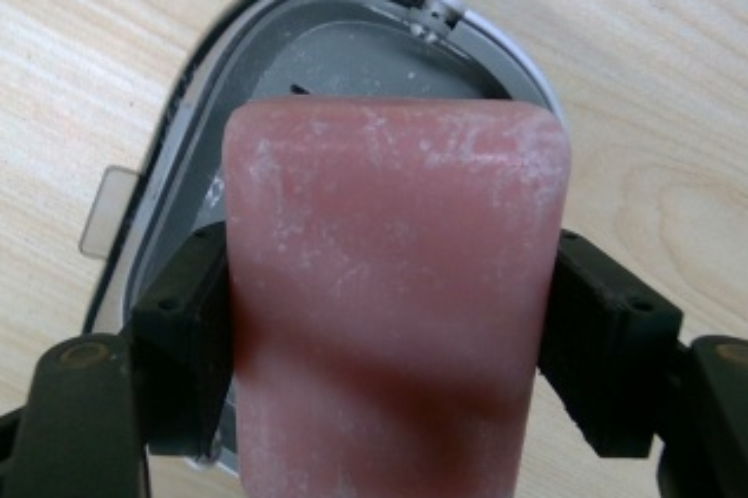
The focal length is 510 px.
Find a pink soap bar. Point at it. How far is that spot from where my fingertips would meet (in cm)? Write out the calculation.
Where the fingertips would meet: at (377, 256), depth ≈ 11.2 cm
Pink soap bar: at (395, 194), depth ≈ 6.8 cm
Ahead = object depth - fingertip depth = 6.8 - 11.2 = -4.4 cm
Right of the fingertips ≈ -0.1 cm
Down from the fingertips ≈ -1.1 cm
Straight-line distance = sqrt(ahead^2 + right^2 + down^2) = sqrt((-4.4)^2 + (-0.1)^2 + (-1.1)^2) = 4.5 cm
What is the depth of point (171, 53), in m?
0.155
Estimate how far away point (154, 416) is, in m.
0.072
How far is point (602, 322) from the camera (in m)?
0.071
